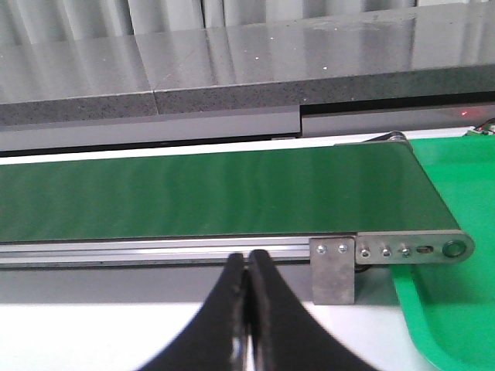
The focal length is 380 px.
How far should the end effector advance along its axis to be level with the green tray at column 447, row 301? Answer in a sentence. -> The green tray at column 447, row 301 is 0.153m ahead.
Along the gripper frame's vertical axis, how far is the green tray at column 447, row 301 from where the gripper points? Answer in a sentence. -> You need 0.128m down.
In order to align with the green tray at column 447, row 301, should the arm translate left or right? Tell me briefly. -> Right.
